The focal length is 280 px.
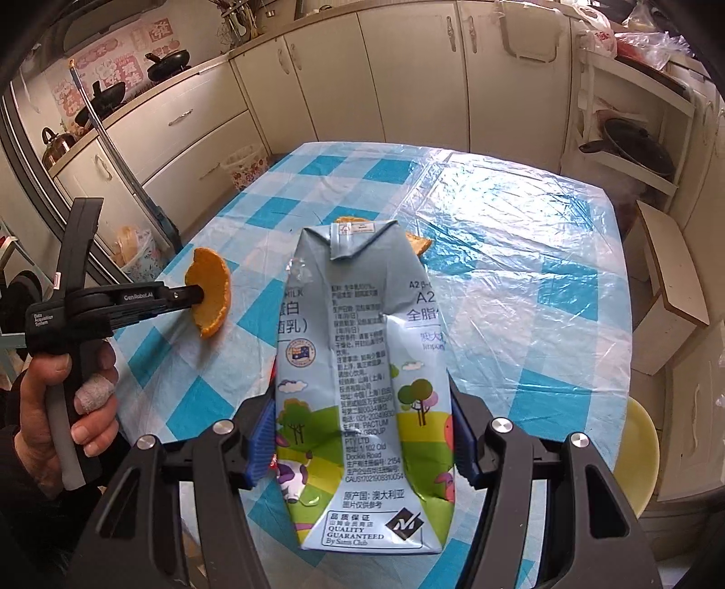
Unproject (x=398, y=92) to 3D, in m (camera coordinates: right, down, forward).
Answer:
(0.134, -0.805, 0.833)

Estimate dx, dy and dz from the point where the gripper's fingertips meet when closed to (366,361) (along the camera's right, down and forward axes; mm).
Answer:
(0, -17, -37)

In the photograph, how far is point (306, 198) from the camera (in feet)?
1.049

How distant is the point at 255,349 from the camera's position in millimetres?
205

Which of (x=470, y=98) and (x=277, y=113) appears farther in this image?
(x=277, y=113)

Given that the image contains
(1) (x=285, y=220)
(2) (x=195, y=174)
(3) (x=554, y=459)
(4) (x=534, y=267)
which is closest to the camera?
(3) (x=554, y=459)

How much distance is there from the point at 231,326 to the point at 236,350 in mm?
26

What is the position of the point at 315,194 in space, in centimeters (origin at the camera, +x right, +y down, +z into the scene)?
(-5.8, -13.5, 32.1)

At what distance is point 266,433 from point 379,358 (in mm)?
46

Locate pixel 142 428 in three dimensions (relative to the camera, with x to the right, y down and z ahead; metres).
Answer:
(-0.198, 0.112, 0.173)

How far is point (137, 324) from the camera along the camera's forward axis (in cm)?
25.3

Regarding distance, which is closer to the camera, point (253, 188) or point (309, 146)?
point (253, 188)

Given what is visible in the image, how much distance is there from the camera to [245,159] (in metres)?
0.996

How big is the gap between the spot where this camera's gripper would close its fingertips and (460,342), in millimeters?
80

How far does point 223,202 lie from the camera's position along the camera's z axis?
125.9 centimetres

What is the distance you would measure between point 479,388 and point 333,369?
0.347 ft

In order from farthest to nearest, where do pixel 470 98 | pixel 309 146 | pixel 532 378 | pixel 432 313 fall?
pixel 470 98 → pixel 309 146 → pixel 532 378 → pixel 432 313

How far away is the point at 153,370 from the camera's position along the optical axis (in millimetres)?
210

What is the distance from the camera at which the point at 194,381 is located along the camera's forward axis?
19.7cm

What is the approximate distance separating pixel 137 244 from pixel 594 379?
3.992 ft

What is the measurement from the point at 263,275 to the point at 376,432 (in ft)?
0.685

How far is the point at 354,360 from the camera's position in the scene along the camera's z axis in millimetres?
93

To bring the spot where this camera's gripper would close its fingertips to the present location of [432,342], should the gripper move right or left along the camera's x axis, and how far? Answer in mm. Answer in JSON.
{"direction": "right", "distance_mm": 22}

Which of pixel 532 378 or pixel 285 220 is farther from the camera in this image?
pixel 285 220

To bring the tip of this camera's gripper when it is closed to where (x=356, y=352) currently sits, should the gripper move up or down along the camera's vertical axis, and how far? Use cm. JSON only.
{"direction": "up", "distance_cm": 2.0}

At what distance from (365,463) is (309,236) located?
0.085 m

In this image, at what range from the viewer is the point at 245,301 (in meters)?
0.238
